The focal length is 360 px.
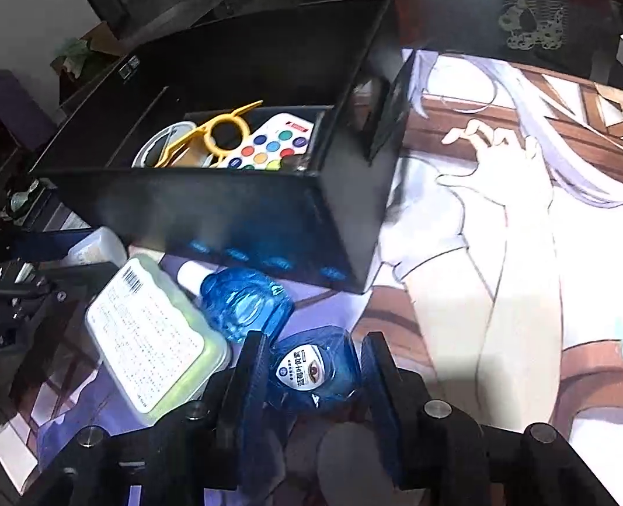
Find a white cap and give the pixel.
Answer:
[193,276]

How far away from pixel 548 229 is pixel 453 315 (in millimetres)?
60

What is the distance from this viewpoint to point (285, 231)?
0.372 feet

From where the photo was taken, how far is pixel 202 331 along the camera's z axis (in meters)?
0.138

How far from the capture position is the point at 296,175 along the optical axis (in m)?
0.085

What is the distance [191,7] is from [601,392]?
2546 millimetres

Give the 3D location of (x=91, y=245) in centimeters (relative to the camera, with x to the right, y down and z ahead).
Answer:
(-12.5, -0.4, 17.6)

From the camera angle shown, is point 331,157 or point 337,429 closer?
point 331,157

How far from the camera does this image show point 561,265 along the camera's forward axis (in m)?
0.124

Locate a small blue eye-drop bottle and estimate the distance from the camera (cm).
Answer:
[315,369], 11.2 cm

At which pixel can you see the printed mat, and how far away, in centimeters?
(531,258), 12.9 centimeters

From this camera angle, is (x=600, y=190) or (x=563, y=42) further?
(x=563, y=42)

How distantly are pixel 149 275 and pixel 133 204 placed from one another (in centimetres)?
3.6

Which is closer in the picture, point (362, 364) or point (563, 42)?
point (362, 364)

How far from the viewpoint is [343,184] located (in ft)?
0.335

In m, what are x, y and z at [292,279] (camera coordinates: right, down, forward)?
(-0.008, 0.011, 0.152)

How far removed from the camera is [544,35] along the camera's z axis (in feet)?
1.923

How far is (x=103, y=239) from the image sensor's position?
177mm

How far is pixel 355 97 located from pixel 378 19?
1.98 inches

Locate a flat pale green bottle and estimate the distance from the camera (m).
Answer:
(151,328), 0.141 m

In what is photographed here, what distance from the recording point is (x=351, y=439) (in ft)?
0.383
